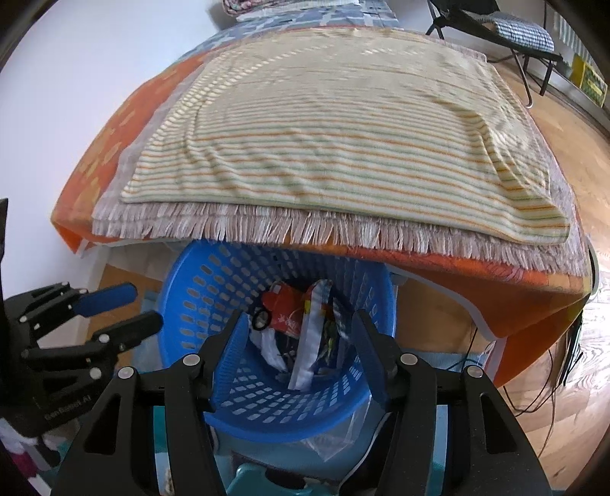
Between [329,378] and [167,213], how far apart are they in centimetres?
33.5

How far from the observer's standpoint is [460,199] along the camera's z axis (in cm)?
15.0

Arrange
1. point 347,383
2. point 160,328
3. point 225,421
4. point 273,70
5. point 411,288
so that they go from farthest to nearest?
point 411,288, point 273,70, point 347,383, point 225,421, point 160,328

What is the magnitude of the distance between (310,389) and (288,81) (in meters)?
0.458

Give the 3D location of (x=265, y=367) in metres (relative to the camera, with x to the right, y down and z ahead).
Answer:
(-0.062, 0.199, 0.371)

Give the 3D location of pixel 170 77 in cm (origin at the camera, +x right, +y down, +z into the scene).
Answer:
(-38.2, -51.9, 46.5)

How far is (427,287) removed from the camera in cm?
40.8

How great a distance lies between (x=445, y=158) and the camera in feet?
0.543

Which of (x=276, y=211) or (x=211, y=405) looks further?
(x=276, y=211)

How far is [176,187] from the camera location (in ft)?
0.701

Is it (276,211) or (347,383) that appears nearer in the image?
(276,211)

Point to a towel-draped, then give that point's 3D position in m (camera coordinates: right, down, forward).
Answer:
[343, 130], at (0.040, -0.114, 0.193)

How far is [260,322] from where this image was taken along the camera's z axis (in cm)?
37.6

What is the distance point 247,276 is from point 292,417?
0.731 feet

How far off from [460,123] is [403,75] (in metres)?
0.113

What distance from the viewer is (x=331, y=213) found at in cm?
17.0

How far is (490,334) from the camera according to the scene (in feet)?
0.817

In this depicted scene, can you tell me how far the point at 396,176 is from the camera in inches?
6.62
